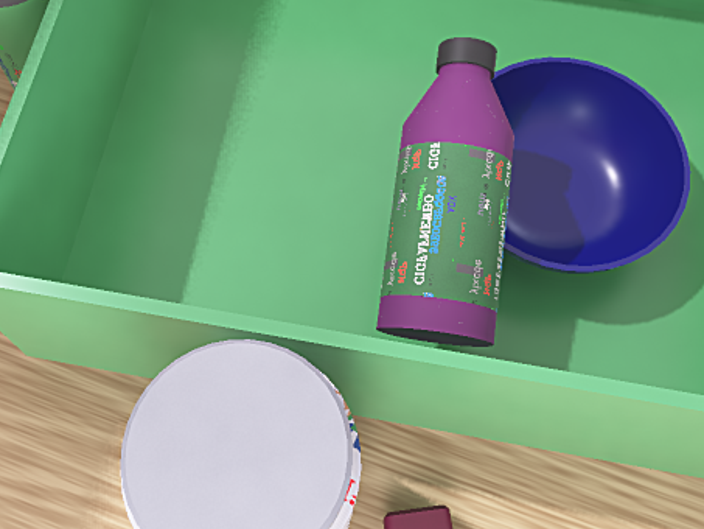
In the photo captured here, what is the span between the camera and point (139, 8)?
54.2 cm

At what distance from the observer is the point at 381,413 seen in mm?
463

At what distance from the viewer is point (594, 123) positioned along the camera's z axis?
0.526 m

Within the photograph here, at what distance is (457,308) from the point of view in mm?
409

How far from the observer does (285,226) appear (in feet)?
1.684

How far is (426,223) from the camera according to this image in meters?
0.417

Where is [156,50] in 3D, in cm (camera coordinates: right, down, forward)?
(-12.3, -13.4, 55.4)

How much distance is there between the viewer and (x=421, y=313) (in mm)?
409

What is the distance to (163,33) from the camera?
55.9 cm

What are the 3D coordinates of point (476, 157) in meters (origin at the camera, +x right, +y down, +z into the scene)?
(0.058, -0.050, 0.421)
